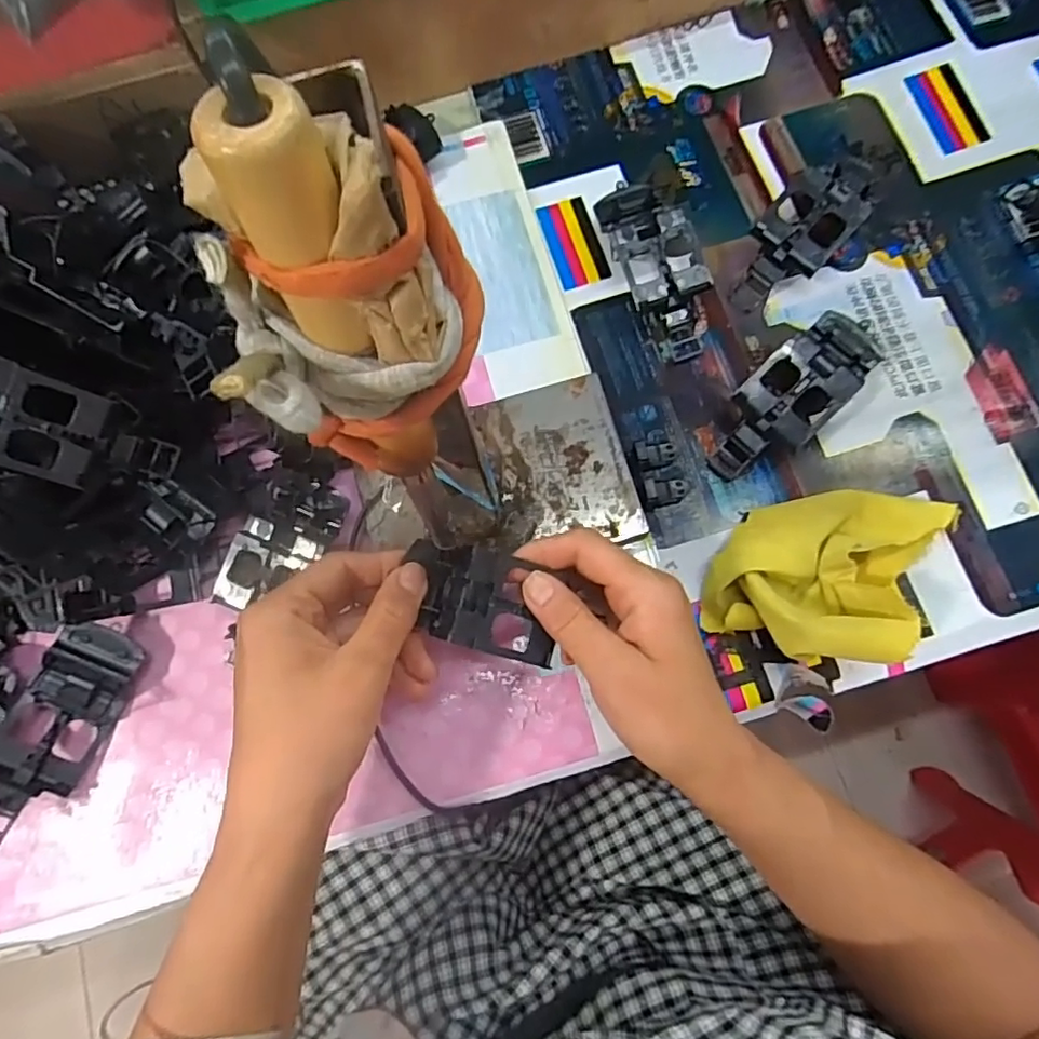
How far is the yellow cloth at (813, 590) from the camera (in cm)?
32.9
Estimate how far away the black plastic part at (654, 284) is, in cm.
38.2
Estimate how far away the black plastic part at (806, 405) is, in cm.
36.3
